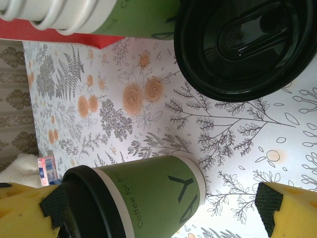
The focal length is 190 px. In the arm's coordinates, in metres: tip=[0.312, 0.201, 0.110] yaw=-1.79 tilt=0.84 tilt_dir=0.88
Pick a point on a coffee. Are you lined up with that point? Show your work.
Coffee: at (148, 196)
Going straight down, the gripper lands at: (243, 152)
Offset right in the image ≈ -0.033 m
Offset up in the image ≈ -0.022 m
Image right, in the arm's axes = (cos(yaw), sin(yaw)) = (cos(-1.79), sin(-1.79)) = (-0.217, -0.976)
Image up, in the arm's axes = (-sin(yaw), cos(yaw)) = (0.976, -0.217)
Move = offset right · image right + offset up · image up = -0.033 · (-0.217, -0.976) + (-0.022) · (0.976, -0.217) = (-0.014, 0.037) m
Target = tip + move = (0.312, 0.201) + (-0.014, 0.037) = (0.298, 0.238) m
Distance to move = √((-0.014)² + 0.037²) = 0.040 m
Lined up (within 0.02 m)? 0.040 ≥ 0.02, so no
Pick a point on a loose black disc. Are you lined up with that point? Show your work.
Loose black disc: at (242, 44)
Going straight down, the gripper lands at: (243, 152)
Offset right in the image ≈ 0.007 m
Offset up in the image ≈ 0.083 m
Image right, in the arm's axes = (cos(yaw), sin(yaw)) = (cos(-1.79), sin(-1.79)) = (-0.217, -0.976)
Image up, in the arm's axes = (-sin(yaw), cos(yaw)) = (0.976, -0.217)
Move = offset right · image right + offset up · image up = 0.007 · (-0.217, -0.976) + 0.083 · (0.976, -0.217) = (0.079, -0.025) m
Target = tip + move = (0.312, 0.201) + (0.079, -0.025) = (0.391, 0.176) m
Distance to move = √(0.079² + (-0.025)²) = 0.083 m
Lined up (within 0.02 m)? 0.083 ≥ 0.02, so no
